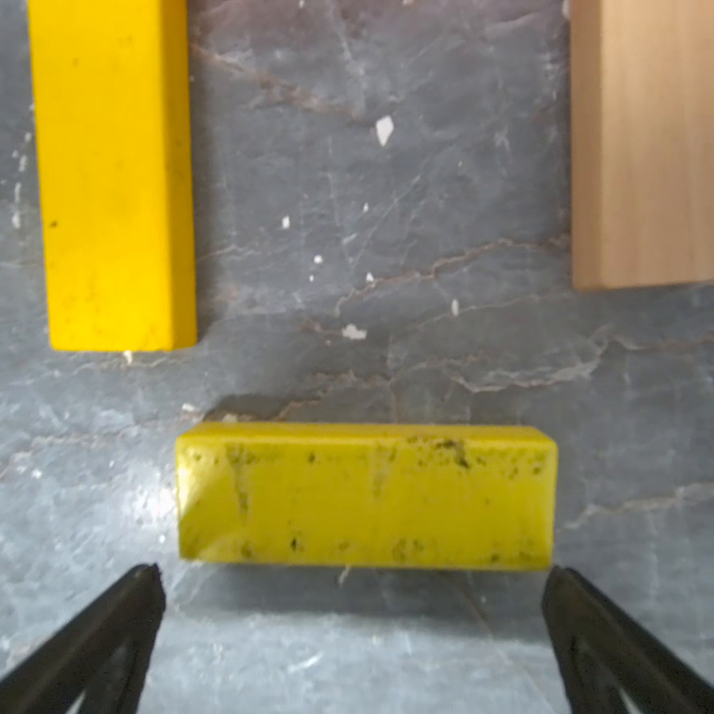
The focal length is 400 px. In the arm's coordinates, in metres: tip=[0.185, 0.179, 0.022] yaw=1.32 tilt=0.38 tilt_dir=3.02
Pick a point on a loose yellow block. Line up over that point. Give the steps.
Loose yellow block: pixel (365, 495)
Spot straight below the gripper: (364, 547)
Offset right in the picture ≈ 0.001 m
Offset up in the picture ≈ 0.021 m
Picture right, in the arm's axes = (cos(yaw), sin(yaw)) = (cos(1.32), sin(1.32)) = (0.248, 0.969)
Picture up, in the arm's axes = (-sin(yaw), cos(yaw)) = (-0.969, 0.248)
Move = offset right * picture right + offset up * picture up = 0.001 * (0.248, 0.969) + 0.021 * (-0.969, 0.248) = (-0.020, 0.006) m
New position = tip + move = (0.185, 0.179) + (-0.020, 0.006) = (0.165, 0.185) m
Distance to move = sqrt((-0.020)^2 + 0.006^2) = 0.021 m
Lined up before the move (within 0.02 m)? 0.021 >= 0.02, so no
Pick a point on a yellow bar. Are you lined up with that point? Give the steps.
Yellow bar: pixel (115, 173)
Spot straight below the gripper: (364, 547)
Offset right in the picture ≈ -0.056 m
Offset up in the picture ≈ 0.089 m
Picture right, in the arm's axes = (cos(yaw), sin(yaw)) = (cos(1.32), sin(1.32)) = (0.248, 0.969)
Picture up, in the arm's axes = (-sin(yaw), cos(yaw)) = (-0.969, 0.248)
Move = offset right * picture right + offset up * picture up = -0.056 * (0.248, 0.969) + 0.089 * (-0.969, 0.248) = (-0.100, -0.032) m
New position = tip + move = (0.185, 0.179) + (-0.100, -0.032) = (0.085, 0.147) m
Distance to move = sqrt((-0.100)^2 + (-0.032)^2) = 0.105 m
Lined up (within 0.02 m)? 0.105 >= 0.02, so no
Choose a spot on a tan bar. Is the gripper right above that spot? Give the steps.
Tan bar: pixel (654, 143)
Spot straight below the gripper: (364, 547)
Offset right in the picture ≈ 0.062 m
Offset up in the picture ≈ 0.094 m
Picture right, in the arm's axes = (cos(yaw), sin(yaw)) = (cos(1.32), sin(1.32)) = (0.248, 0.969)
Picture up, in the arm's axes = (-sin(yaw), cos(yaw)) = (-0.969, 0.248)
Move = offset right * picture right + offset up * picture up = 0.062 * (0.248, 0.969) + 0.094 * (-0.969, 0.248) = (-0.076, 0.083) m
New position = tip + move = (0.185, 0.179) + (-0.076, 0.083) = (0.109, 0.262) m
Distance to move = sqrt((-0.076)^2 + 0.083^2) = 0.113 m
Lined up (within 0.02 m)? 0.113 >= 0.02, so no
